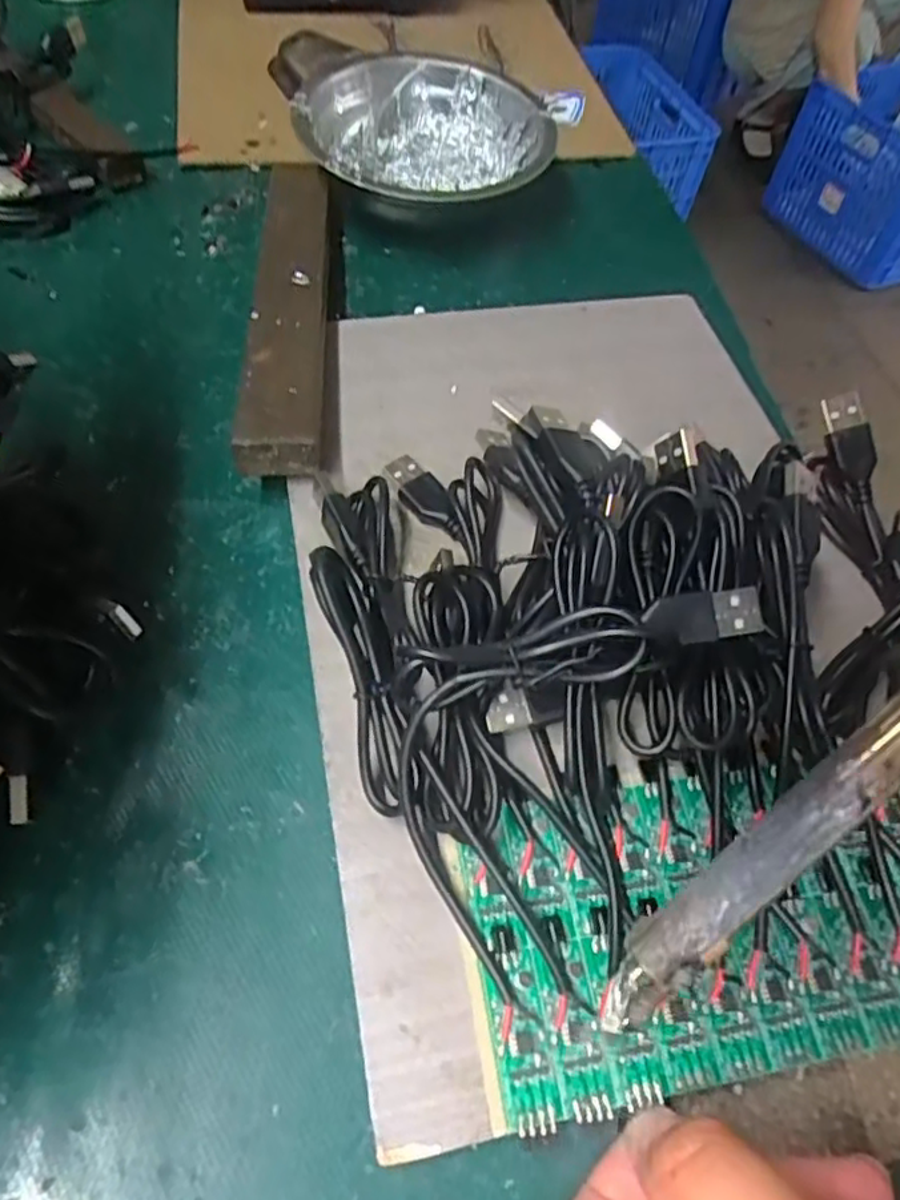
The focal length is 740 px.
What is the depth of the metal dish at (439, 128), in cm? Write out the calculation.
Edges: (292, 128), (557, 128)
Real size ≈ 12.9 cm
Apparent size = 557 - 292 = 265 px
Distance from the camera = focal length × real size / apparent size = 740 × 12.9 / 265 = 36.0 cm
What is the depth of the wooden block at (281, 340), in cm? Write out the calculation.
Edges: (291, 166), (275, 478)
Real size ≈ 13.2 cm
Apparent size = √((291 - 275)² + (478 - 166)²) = 312 px
Distance from the camera = focal length × real size / apparent size = 740 × 13.2 / 312 = 31.3 cm
